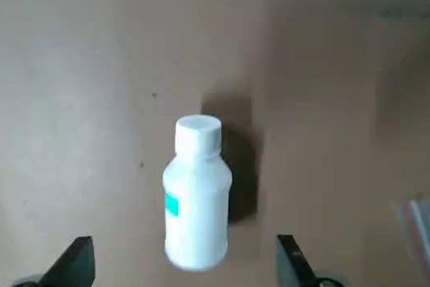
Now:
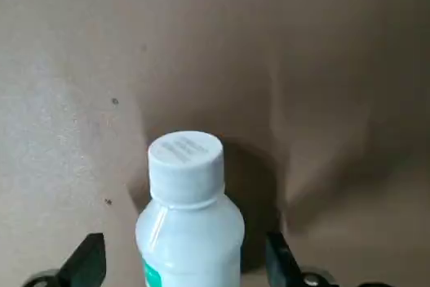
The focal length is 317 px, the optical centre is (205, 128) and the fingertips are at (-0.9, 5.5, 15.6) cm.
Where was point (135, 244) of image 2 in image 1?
[161, 187]
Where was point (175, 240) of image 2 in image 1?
[188, 178]
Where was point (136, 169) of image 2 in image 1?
[163, 142]
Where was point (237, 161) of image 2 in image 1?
[229, 138]
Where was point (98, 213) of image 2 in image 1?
[134, 172]
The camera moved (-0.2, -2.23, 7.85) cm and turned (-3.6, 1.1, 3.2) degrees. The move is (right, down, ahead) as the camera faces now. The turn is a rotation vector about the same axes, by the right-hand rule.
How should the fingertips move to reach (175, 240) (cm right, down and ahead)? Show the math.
In image 1: (188, 178)
Lens distortion: small
With the camera's turn undone = (188, 178) rotated by (3.6, -1.1, -3.2) degrees = (184, 159)
Shift in y = 159 - 240 = -81 px
Pixels from centre = 159 - 128 = 31 px
Depth = (focal length × move down - pixels from centre × move ahead) / shift = (317 × (-2.23) - 31 × 7.85) / (-81) = (-706.91 - 243.35) / (-81) = -950.26 / (-81) = 11.7 cm
Right of the camera = (x - centre x) × depth / focal length = (175 - 205) × 11.7 / 317 = -1.1 cm
Down from the camera = (y - centre y) × depth / focal length = (240 - 128) × 11.7 / 317 = 4.1 cm
From the fingertips = (right, down, depth) - fingertips = (-1.1, 4.1, 11.7) - (-0.9, 5.5, 15.6) = (-0.2, -1.4, -3.9) cm
Between the fingers? maybe
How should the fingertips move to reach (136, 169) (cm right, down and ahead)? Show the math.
In image 1: (163, 142)
Lens distortion: small
With the camera's turn undone = (163, 142) rotated by (3.6, -1.1, -3.2) degrees = (157, 125)
Shift in y = 125 - 169 = -44 px
Pixels from centre = 125 - 128 = -3 px
Depth = (focal length × move down - pixels from centre × move ahead) / shift = (317 × (-2.23) - (-3) × 7.85) / (-44) = (-706.91 - (-23.55)) / (-44) = -683.36 / (-44) = 15.5 cm
Right of the camera = (x - centre x) × depth / focal length = (136 - 205) × 15.5 / 317 = -3.4 cm
Down from the camera = (y - centre y) × depth / focal length = (169 - 128) × 15.5 / 317 = 2.0 cm
From the fingertips = (right, down, depth) - fingertips = (-3.4, 2.0, 15.5) - (-0.9, 5.5, 15.6) = (-2.5, -3.5, -0.1) cm
Between the fingers? no
